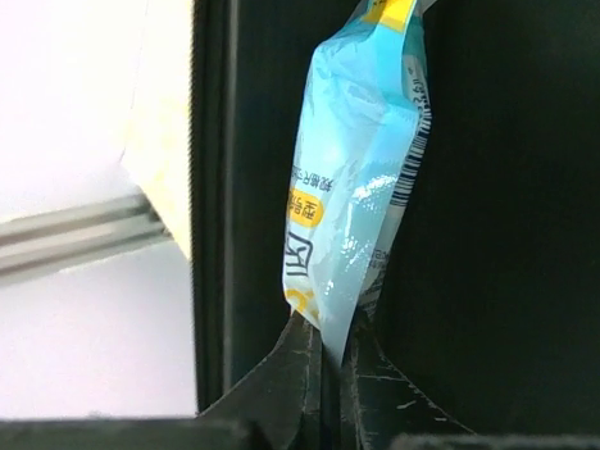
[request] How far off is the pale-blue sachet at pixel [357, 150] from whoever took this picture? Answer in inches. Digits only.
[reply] 4.3
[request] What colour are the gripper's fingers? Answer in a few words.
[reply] Black or dark grey.
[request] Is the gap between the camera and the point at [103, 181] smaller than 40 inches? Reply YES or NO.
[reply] YES.
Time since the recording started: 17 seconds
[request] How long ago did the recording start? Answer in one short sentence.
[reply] The recording started 17 seconds ago.
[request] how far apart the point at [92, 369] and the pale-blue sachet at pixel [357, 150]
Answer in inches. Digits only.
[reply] 12.3
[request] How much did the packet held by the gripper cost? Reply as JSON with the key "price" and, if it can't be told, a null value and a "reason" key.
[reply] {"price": null, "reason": "The photo doesn't show what the packet cost."}
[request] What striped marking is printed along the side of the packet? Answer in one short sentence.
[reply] A barcode is printed along its side.
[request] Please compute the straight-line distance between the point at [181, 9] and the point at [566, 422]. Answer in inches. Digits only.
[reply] 10.7
